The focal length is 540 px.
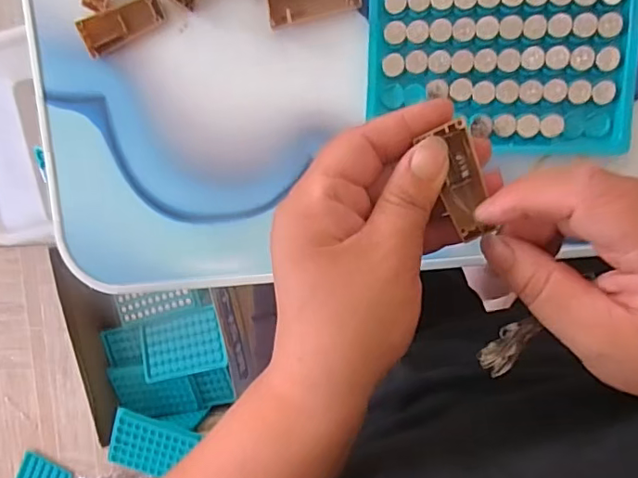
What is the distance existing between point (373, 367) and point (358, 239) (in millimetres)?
50

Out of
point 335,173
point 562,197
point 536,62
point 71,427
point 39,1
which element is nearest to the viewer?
point 562,197

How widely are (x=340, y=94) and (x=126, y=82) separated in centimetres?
12.7

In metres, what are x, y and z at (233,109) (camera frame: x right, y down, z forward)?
(-0.051, -0.074, 0.316)

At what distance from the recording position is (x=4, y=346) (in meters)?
0.904

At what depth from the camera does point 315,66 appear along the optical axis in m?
0.308

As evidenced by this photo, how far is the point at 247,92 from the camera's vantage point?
315 mm

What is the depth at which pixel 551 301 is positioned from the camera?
0.216 metres

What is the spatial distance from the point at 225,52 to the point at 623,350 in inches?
9.79

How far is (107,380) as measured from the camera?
786 millimetres

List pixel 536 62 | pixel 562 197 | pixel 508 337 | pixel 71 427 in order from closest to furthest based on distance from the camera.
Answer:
pixel 562 197 → pixel 508 337 → pixel 536 62 → pixel 71 427

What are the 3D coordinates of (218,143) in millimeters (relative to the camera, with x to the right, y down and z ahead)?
(-60, -56, 317)

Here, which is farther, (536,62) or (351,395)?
(536,62)

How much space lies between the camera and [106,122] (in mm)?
320

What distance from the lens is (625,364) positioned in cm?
20.4

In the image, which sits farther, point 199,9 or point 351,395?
point 199,9

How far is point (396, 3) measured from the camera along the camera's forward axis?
0.971 ft

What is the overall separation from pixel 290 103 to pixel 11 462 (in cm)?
94.3

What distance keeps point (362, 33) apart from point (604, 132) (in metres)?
0.135

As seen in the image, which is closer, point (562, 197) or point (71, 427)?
point (562, 197)

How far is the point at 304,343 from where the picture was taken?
0.206 m

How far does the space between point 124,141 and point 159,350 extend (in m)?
0.551

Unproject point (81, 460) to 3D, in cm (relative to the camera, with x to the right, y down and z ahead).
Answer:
(-42.4, 39.5, 89.7)
